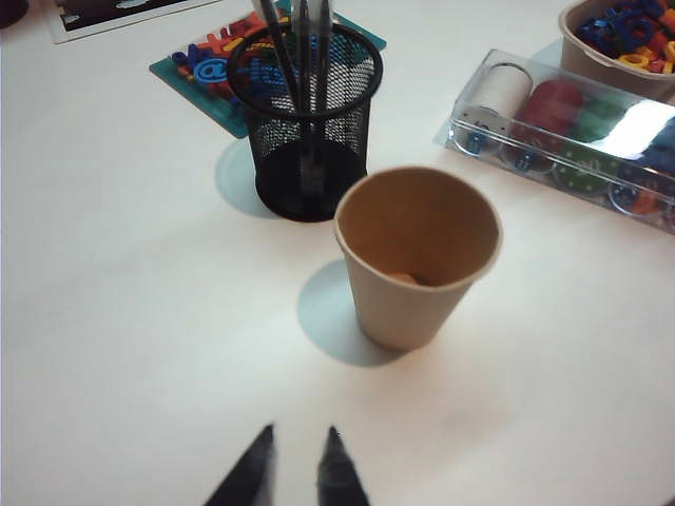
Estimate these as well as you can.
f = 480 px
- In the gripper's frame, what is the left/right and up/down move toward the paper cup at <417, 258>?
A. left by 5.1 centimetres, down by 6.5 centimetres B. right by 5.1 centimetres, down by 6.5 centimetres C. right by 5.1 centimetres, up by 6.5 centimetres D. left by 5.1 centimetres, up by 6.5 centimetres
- B.
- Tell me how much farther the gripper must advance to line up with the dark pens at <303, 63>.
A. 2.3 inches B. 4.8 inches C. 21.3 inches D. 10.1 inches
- D.
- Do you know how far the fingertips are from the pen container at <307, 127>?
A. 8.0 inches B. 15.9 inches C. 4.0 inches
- A.
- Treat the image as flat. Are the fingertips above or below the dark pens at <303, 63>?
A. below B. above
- A.
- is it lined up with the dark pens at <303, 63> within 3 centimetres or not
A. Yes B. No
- B.
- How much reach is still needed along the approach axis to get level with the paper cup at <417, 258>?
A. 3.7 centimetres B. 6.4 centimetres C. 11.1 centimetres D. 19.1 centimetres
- D.
